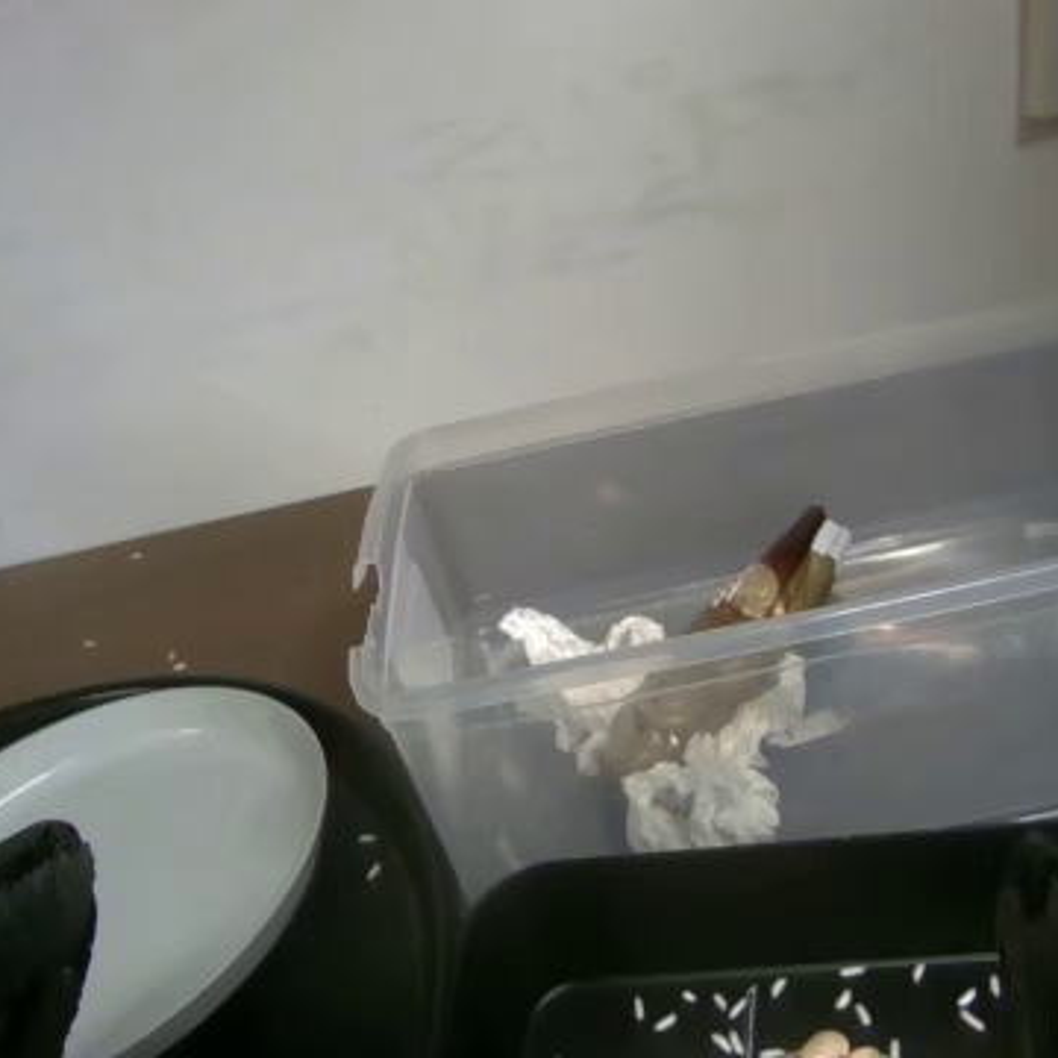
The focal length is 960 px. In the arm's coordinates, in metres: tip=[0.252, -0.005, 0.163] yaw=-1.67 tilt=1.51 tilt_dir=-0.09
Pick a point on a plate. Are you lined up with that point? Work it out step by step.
Plate: at (180, 774)
Going straight down, the gripper lands: below the image
Error right in the image ≈ -0.187 m
Error up in the image ≈ 0.229 m
Image right, in the arm's axes = (cos(yaw), sin(yaw)) = (cos(-1.67), sin(-1.67)) = (-0.099, -0.995)
Image up, in the arm's axes = (-sin(yaw), cos(yaw)) = (0.995, -0.099)
Move = error right × image right + error up × image up = -0.187 × (-0.099, -0.995) + 0.229 × (0.995, -0.099) = (0.246, 0.163) m
Target = tip + move = (0.252, -0.005) + (0.246, 0.163) = (0.498, 0.158) m
Distance to move = √(0.246² + 0.163²) = 0.295 m
Lined up (within 0.02 m)? 0.295 ≥ 0.02, so no
